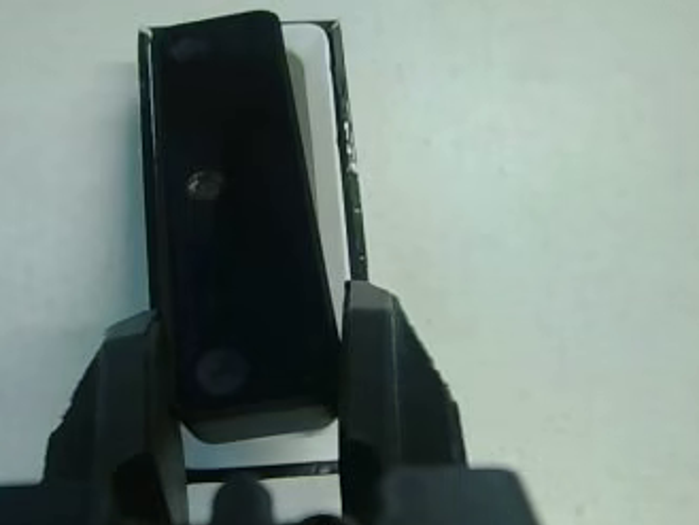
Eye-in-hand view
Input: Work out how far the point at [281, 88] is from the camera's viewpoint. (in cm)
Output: It's roughly 13.8 centimeters from the lens.
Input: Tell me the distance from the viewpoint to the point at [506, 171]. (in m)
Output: 0.186 meters.
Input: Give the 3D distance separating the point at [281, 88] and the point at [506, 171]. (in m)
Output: Straight line: 0.076 meters.
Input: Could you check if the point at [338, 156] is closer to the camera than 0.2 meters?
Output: yes
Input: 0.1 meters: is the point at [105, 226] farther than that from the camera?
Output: yes
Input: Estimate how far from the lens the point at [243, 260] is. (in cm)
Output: The camera is 12.0 centimeters from the point at [243, 260].
